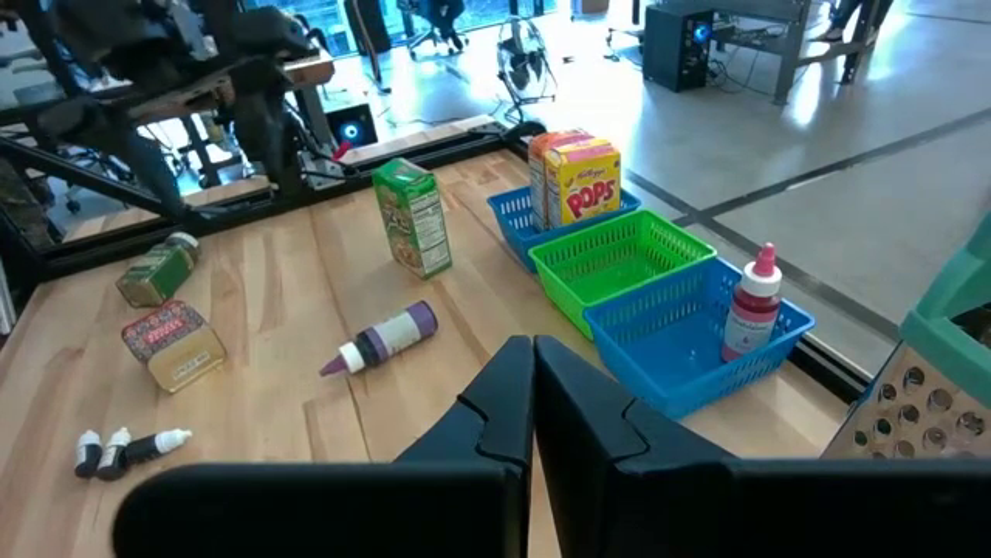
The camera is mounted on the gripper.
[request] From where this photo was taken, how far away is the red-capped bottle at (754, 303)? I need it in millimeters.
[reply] 390 millimeters
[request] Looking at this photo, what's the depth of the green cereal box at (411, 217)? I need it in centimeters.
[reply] 54.3 centimeters
